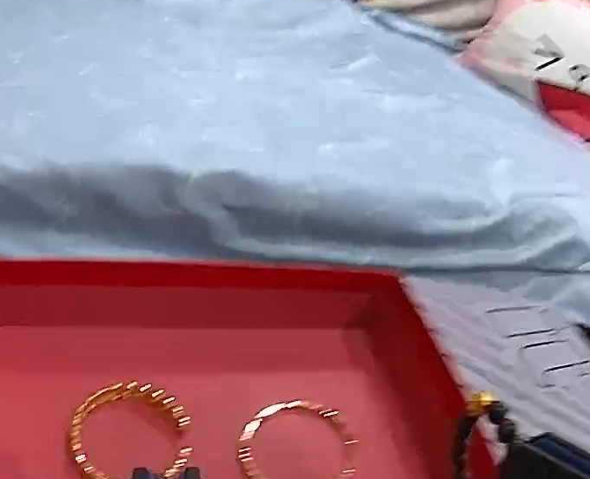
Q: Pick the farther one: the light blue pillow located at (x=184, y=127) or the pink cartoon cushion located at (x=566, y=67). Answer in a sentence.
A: The pink cartoon cushion is more distant.
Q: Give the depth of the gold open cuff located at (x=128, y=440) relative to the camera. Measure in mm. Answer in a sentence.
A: It's 228 mm away.
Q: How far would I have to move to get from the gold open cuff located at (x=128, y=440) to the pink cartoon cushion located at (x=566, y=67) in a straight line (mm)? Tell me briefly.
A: Straight line: 1114 mm.
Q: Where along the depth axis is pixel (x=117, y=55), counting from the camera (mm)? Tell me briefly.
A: Looks like 556 mm.
